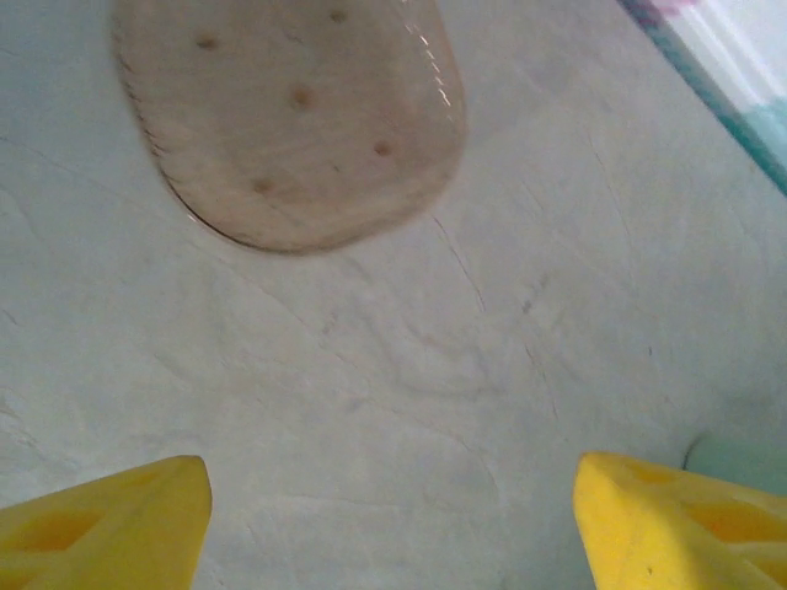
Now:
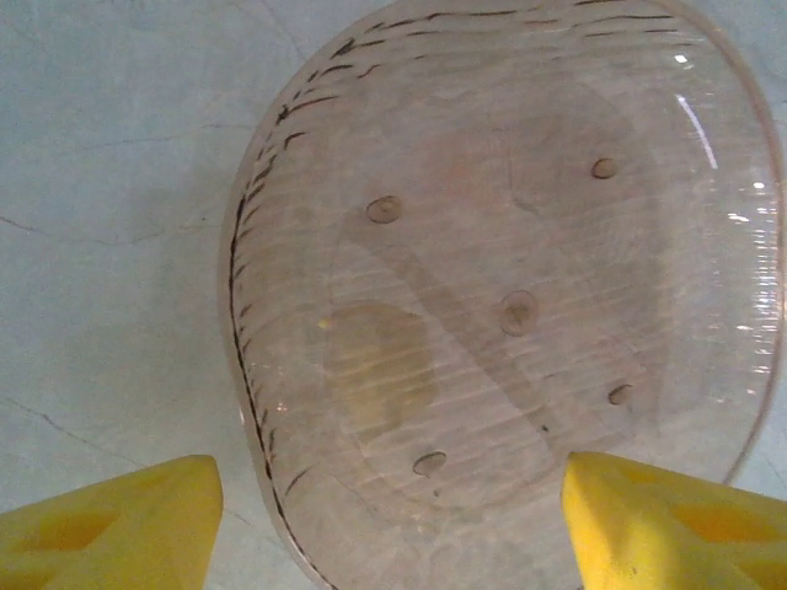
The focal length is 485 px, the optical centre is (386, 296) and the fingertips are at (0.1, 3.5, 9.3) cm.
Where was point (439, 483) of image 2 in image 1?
[275, 201]
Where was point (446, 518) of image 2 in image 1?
[283, 222]
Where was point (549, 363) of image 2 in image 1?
[330, 130]
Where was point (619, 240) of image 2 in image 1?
[359, 56]
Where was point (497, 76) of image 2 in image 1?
out of view
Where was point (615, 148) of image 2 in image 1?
[342, 4]
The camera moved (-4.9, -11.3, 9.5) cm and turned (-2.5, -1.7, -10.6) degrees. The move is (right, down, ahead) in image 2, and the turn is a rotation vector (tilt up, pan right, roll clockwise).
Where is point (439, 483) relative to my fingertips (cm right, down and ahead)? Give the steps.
Match in image 1: (275, 201)
Lens distortion: small
Without the rotation = (275, 201) rotated by (2.5, 1.7, 10.6) degrees = (310, 162)
Parallax in y = 162 - 483 = -321 px
Pixels from centre = 162 - 296 = -134 px
Depth = (focal length * move down - pixels from centre * move ahead) / parallax = (485 * (-11.3) - (-134) * 9.5) / (-321) = (-5480.5 - (-1273)) / (-321) = -4207.5 / (-321) = 13.1 cm
Right of the camera = (x - centre x) * depth / focal length = (439 - 386) * 13.1 / 485 = 1.4 cm
Down from the camera = (y - centre y) * depth / focal length = (483 - 296) * 13.1 / 485 = 5.1 cm
From the fingertips = (right, down, depth) - fingertips = (1.4, 5.1, 13.1) - (0.1, 3.5, 9.3) = (1.3, 1.6, 3.8) cm
Between the fingers? no
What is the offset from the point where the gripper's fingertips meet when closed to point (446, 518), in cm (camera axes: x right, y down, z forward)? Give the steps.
Match in image 1: (283, 222)
Lens distortion: small
Without the rotation = (283, 222) rotated by (2.5, 1.7, 10.6) degrees = (314, 184)
Parallax in y = 184 - 518 = -334 px
Pixels from centre = 184 - 296 = -112 px
Depth = (focal length * move down - pixels from centre * move ahead) / parallax = (485 * (-11.3) - (-112) * 9.5) / (-334) = (-5480.5 - (-1064)) / (-334) = -4416.5 / (-334) = 13.2 cm
Right of the camera = (x - centre x) * depth / focal length = (446 - 386) * 13.2 / 485 = 1.6 cm
Down from the camera = (y - centre y) * depth / focal length = (518 - 296) * 13.2 / 485 = 6.0 cm
From the fingertips = (right, down, depth) - fingertips = (1.6, 6.0, 13.2) - (0.1, 3.5, 9.3) = (1.5, 2.5, 3.9) cm
Between the fingers? no
